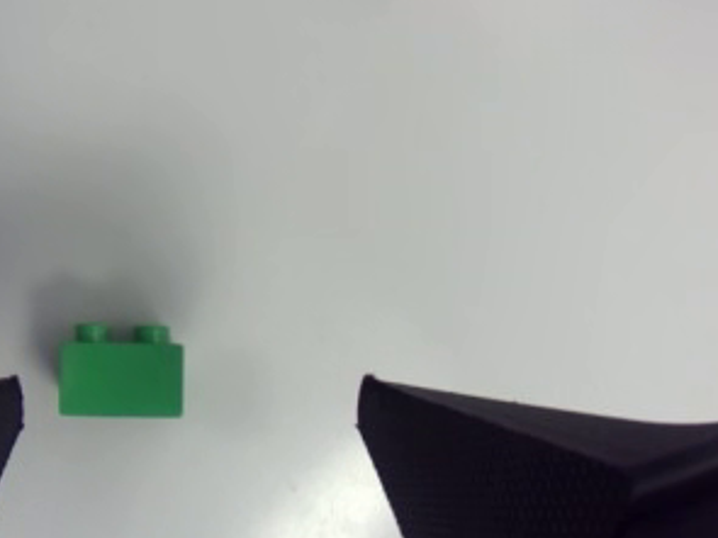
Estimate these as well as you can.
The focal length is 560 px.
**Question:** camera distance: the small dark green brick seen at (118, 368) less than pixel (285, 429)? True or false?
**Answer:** True.

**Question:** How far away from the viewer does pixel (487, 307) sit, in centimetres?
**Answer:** Roughly 21.0 cm.

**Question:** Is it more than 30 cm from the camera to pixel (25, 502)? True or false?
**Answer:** False.

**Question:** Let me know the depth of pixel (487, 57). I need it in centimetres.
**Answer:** Roughly 22.5 cm.

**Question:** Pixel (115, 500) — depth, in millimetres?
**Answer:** Roughly 149 mm.

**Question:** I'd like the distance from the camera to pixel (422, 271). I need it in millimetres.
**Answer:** Roughly 199 mm.

